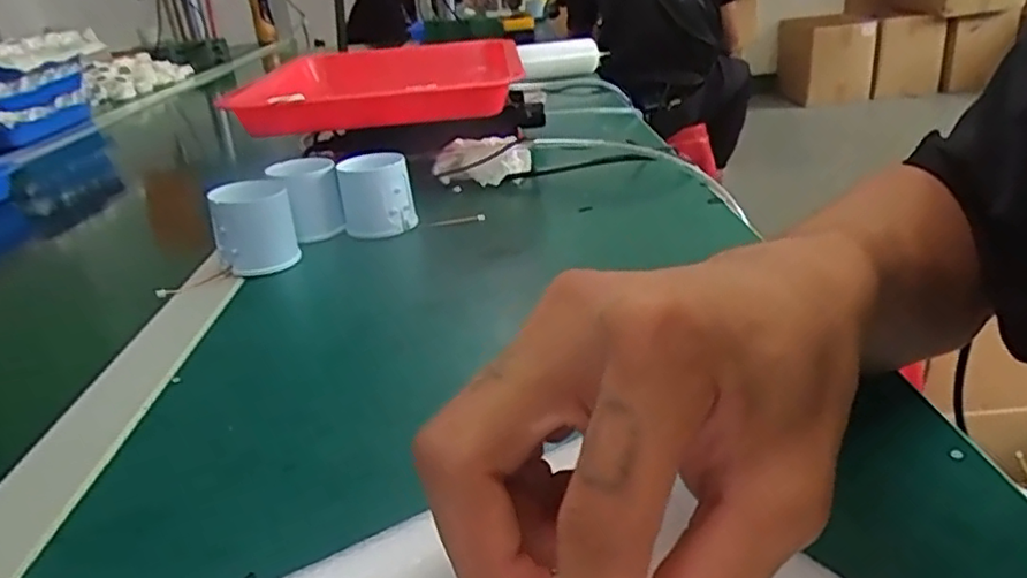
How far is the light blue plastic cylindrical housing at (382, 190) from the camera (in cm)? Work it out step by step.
Endpoints: (370, 153), (384, 238)
Physical size ≈ 6.5 cm
Apparent size = √((384 − 370)² + (238 − 153)²) = 86 px
Focal length ≈ 720 px
Depth = focal length × physical size ÷ apparent size = 720 × 6.5 ÷ 86 = 54.4 cm
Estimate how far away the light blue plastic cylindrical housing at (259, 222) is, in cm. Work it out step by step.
Endpoints: (242, 180), (265, 275)
Physical size ≈ 6.6 cm
Apparent size = √((265 − 242)² + (275 − 180)²) = 98 px
Depth = focal length × physical size ÷ apparent size = 720 × 6.6 ÷ 98 = 48.5 cm
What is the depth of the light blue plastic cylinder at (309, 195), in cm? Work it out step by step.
Endpoints: (297, 158), (314, 242)
Physical size ≈ 6.5 cm
Apparent size = √((314 − 297)² + (242 − 158)²) = 86 px
Depth = focal length × physical size ÷ apparent size = 720 × 6.5 ÷ 86 = 54.4 cm
